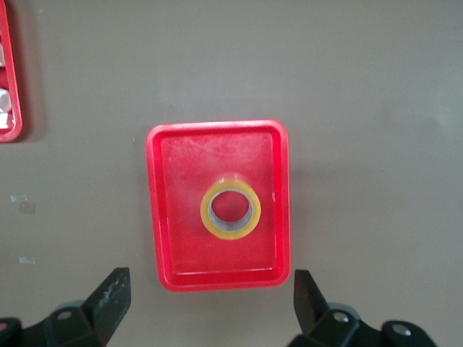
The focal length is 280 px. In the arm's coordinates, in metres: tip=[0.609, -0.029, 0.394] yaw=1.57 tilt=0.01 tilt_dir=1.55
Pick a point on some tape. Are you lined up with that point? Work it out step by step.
Tape: pixel (226, 230)
Where the gripper would land: (223, 184)
Offset right in the picture ~ 0.003 m
Offset up in the picture ~ -0.088 m
Picture right, in the arm's axes = (cos(yaw), sin(yaw)) = (cos(1.57), sin(1.57)) = (0.001, 1.000)
Picture up, in the arm's axes = (-sin(yaw), cos(yaw)) = (-1.000, 0.001)
Move = offset right * picture right + offset up * picture up = 0.003 * (0.001, 1.000) + (-0.088) * (-1.000, 0.001) = (0.088, 0.003) m
Goal = tip + move = (0.609, -0.029) + (0.088, 0.003) = (0.697, -0.026) m
Length of the move = sqrt(0.088**2 + 0.003**2) = 0.088 m
Lined up (within 0.02 m)? 0.088 >= 0.02, so no
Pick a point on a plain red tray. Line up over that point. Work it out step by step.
Plain red tray: pixel (190, 155)
Where the gripper would land: (223, 184)
Offset right in the picture ~ -0.064 m
Offset up in the picture ~ 0.052 m
Picture right, in the arm's axes = (cos(yaw), sin(yaw)) = (cos(1.57), sin(1.57)) = (0.001, 1.000)
Picture up, in the arm's axes = (-sin(yaw), cos(yaw)) = (-1.000, 0.001)
Move = offset right * picture right + offset up * picture up = -0.064 * (0.001, 1.000) + 0.052 * (-1.000, 0.001) = (-0.052, -0.064) m
Goal = tip + move = (0.609, -0.029) + (-0.052, -0.064) = (0.557, -0.093) m
Length of the move = sqrt((-0.052)**2 + (-0.064)**2) = 0.082 m
Already lined up (within 0.02 m)? 0.082 >= 0.02, so no
